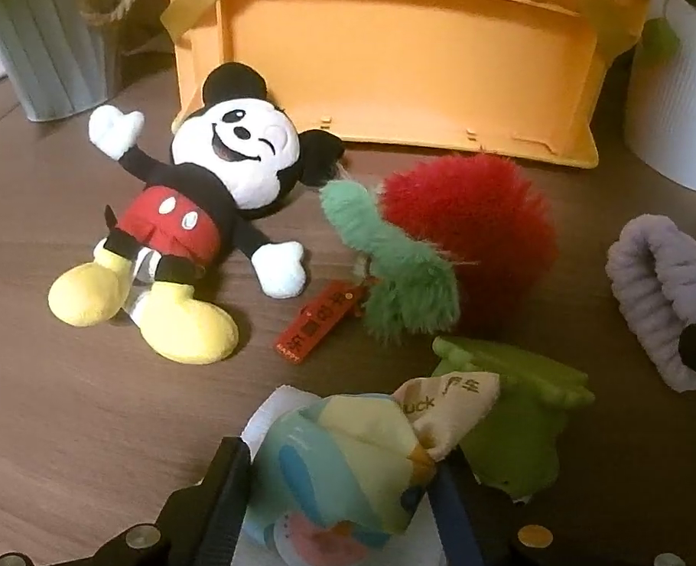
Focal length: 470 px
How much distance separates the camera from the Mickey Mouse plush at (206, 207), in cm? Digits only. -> 19.0
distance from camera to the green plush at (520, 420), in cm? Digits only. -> 12.5
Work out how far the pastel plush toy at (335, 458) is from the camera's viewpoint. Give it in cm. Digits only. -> 9.9
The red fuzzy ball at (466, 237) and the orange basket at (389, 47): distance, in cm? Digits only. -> 14.7
